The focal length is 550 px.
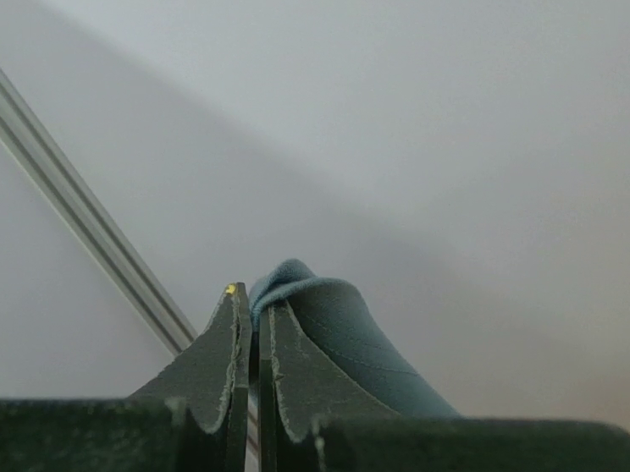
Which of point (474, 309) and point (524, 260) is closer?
point (524, 260)

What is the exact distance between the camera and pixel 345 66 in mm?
457

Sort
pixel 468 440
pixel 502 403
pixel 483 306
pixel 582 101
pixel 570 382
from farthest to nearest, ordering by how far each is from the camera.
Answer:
pixel 502 403 > pixel 570 382 > pixel 483 306 > pixel 582 101 > pixel 468 440

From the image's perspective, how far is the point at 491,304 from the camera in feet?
1.909

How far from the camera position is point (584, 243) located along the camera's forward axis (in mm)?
519

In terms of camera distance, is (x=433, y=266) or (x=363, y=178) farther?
(x=433, y=266)

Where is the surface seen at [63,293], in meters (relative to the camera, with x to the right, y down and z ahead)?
(-0.281, 0.065, 0.591)

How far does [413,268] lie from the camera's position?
57.3cm

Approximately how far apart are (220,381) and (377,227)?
1.559ft

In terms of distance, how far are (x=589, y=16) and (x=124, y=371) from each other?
585 mm

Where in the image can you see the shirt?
(321,319)

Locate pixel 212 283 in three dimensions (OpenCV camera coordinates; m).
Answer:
(-0.121, 0.056, 0.639)

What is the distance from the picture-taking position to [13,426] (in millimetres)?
31

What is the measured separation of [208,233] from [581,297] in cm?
37.9

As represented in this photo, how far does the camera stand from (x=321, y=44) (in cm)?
45.0

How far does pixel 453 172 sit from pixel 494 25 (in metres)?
0.128

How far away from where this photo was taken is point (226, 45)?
1.522 ft

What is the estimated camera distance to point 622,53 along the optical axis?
0.419m
